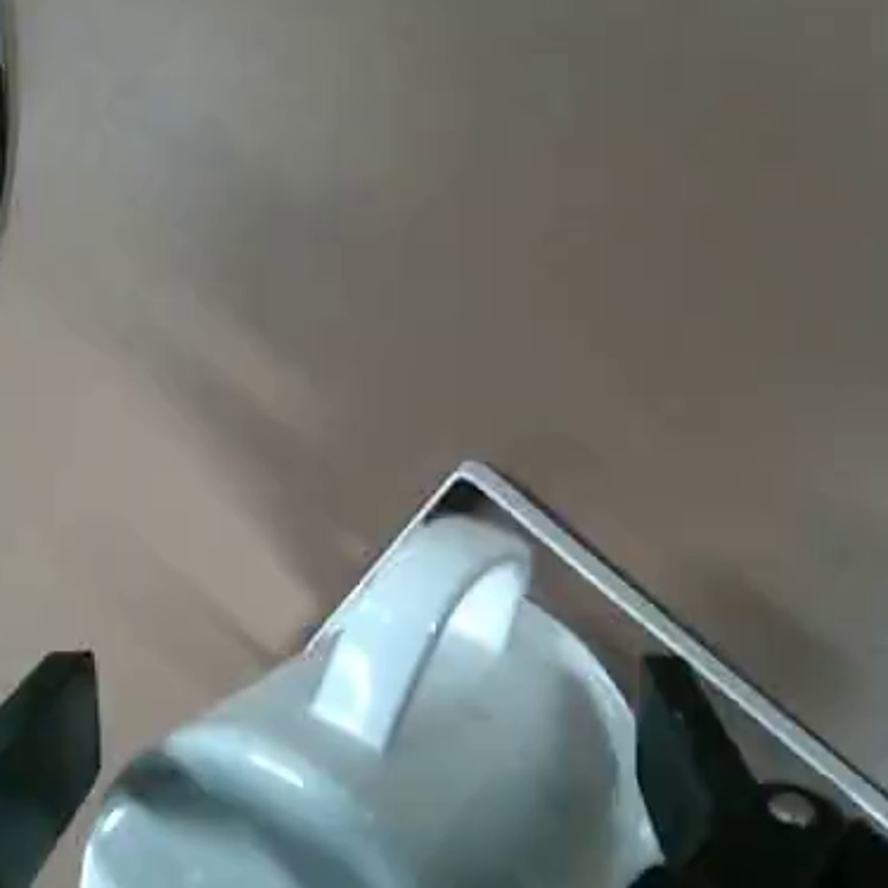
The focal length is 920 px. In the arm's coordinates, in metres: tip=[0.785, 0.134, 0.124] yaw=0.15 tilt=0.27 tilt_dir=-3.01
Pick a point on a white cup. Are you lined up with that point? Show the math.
White cup: pixel (415, 820)
Where the gripper would land: (372, 668)
Error right in the picture ≈ 0.012 m
Error up in the picture ≈ -0.015 m
Picture right, in the arm's axes = (cos(yaw), sin(yaw)) = (cos(0.15), sin(0.15)) = (0.989, 0.149)
Picture up, in the arm's axes = (-sin(yaw), cos(yaw)) = (-0.149, 0.989)
Move = error right × picture right + error up × picture up = 0.012 × (0.989, 0.149) + (-0.015) × (-0.149, 0.989) = (0.014, -0.013) m
Goal = tip + move = (0.785, 0.134) + (0.014, -0.013) = (0.799, 0.121) m
Distance to move = √(0.014² + (-0.013)²) = 0.019 m
Lined up (within 0.02 m)? 0.019 < 0.02, so yes
